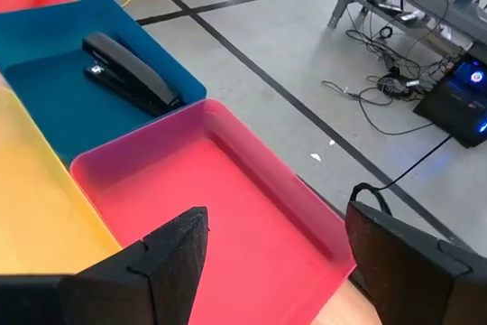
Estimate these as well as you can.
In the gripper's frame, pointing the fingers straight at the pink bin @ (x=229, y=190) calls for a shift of 1.4 inches to the left and 4.2 inches down.
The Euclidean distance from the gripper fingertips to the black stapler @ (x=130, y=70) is 13.7 inches.
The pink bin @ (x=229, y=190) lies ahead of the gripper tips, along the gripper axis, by 9.5 inches.
